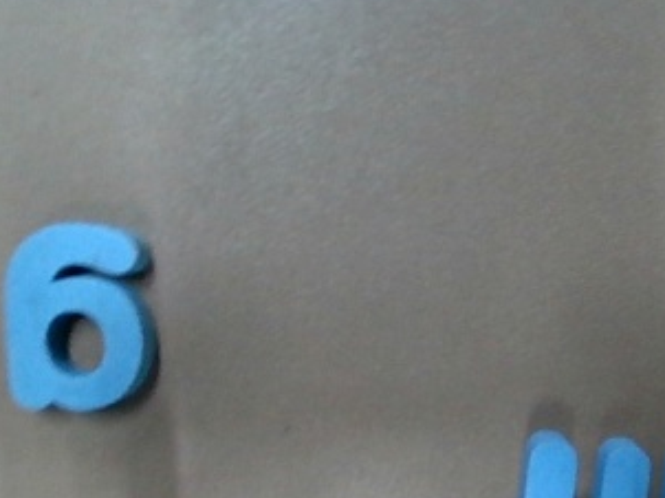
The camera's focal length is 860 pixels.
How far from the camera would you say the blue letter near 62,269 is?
14.7 centimetres

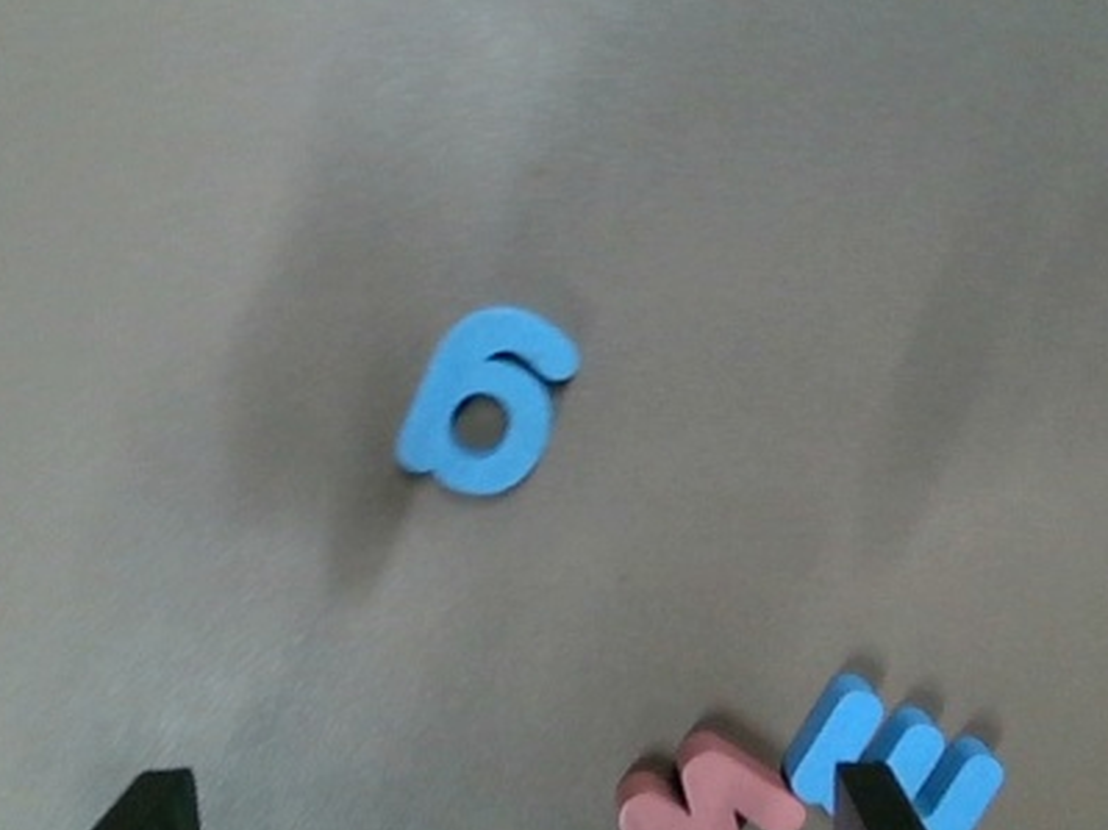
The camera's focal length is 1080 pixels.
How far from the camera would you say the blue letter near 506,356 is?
18.6 centimetres

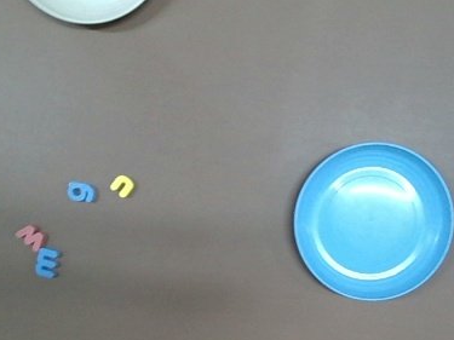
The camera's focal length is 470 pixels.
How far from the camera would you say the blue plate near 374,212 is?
59.7 centimetres

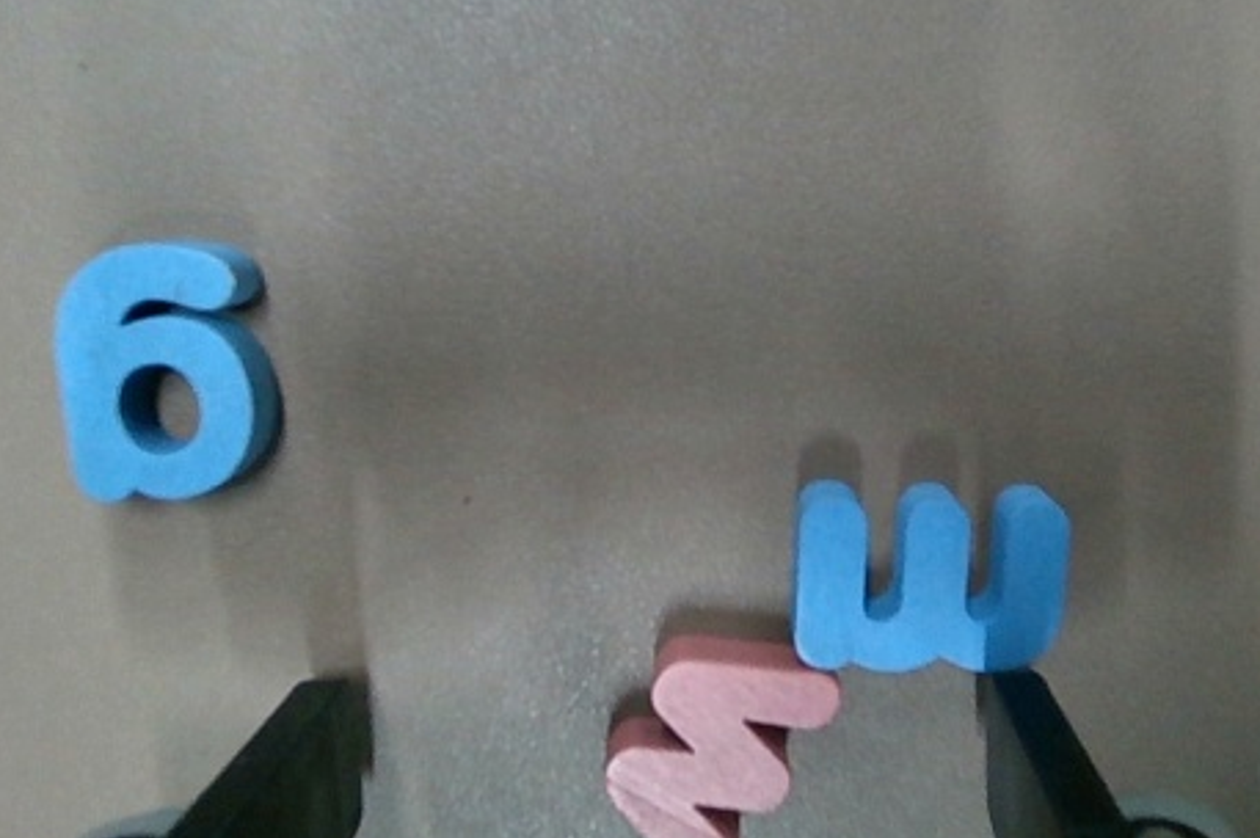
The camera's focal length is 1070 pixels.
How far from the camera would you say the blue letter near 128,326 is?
13.2 centimetres

